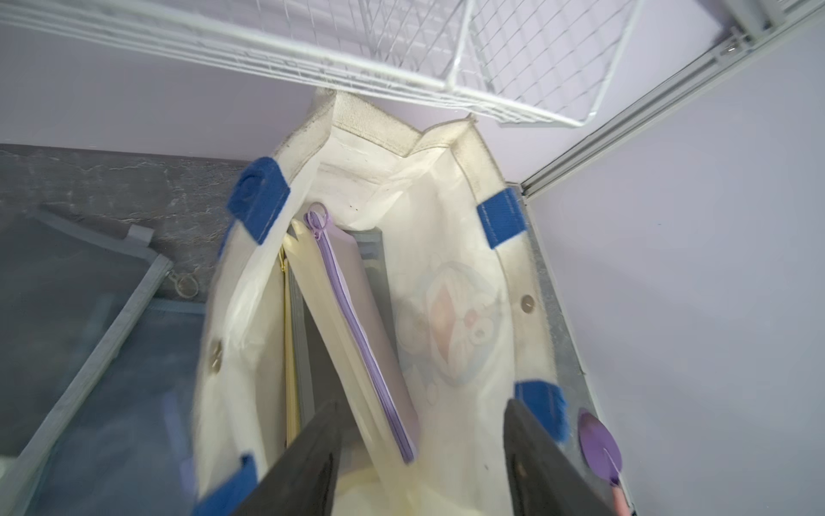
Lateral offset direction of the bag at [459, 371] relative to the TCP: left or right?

I'm going with right.

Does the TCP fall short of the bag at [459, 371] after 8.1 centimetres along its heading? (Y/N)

Y.

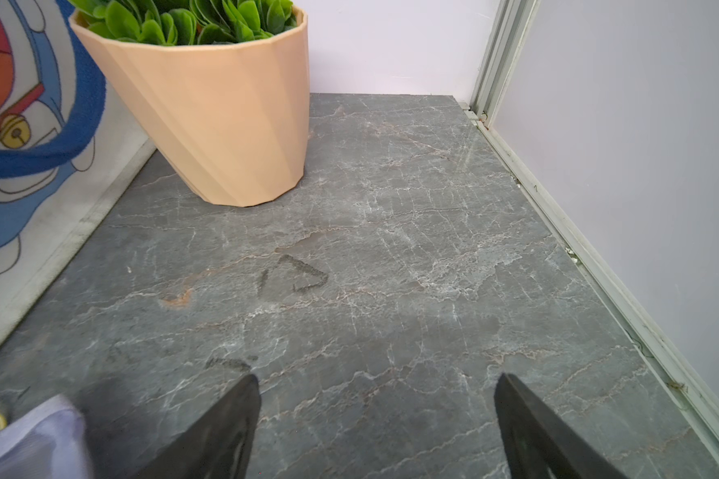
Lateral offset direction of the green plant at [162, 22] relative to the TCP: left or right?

I'm going with left.

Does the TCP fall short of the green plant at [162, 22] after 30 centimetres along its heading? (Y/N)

N.

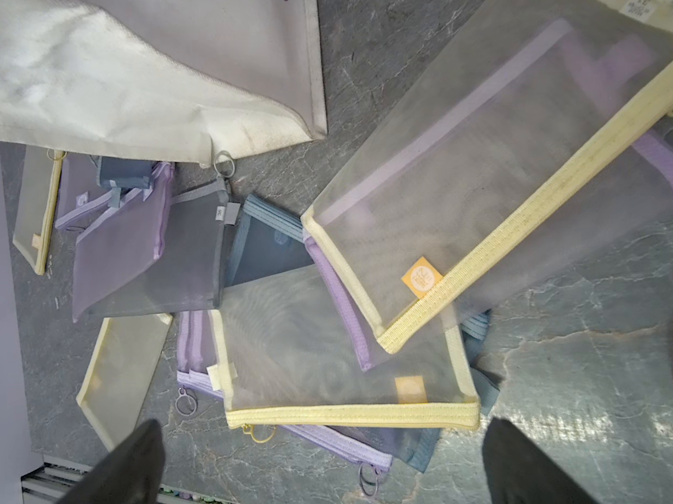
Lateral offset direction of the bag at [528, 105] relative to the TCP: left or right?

I'm going with right.

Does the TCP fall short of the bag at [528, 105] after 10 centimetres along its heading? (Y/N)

Y.

